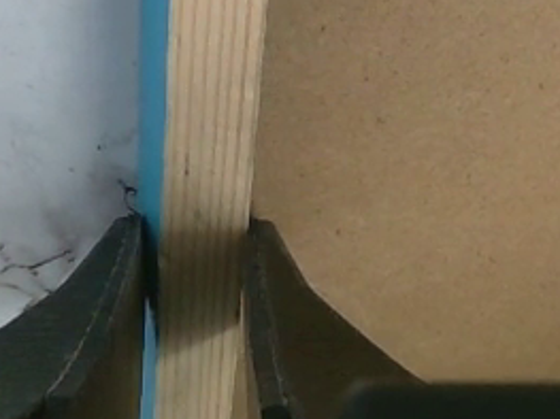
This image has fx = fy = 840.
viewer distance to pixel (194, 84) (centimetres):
12
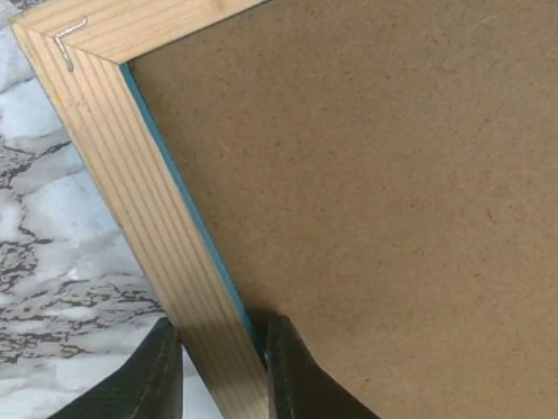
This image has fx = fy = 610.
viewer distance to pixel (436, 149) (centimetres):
14
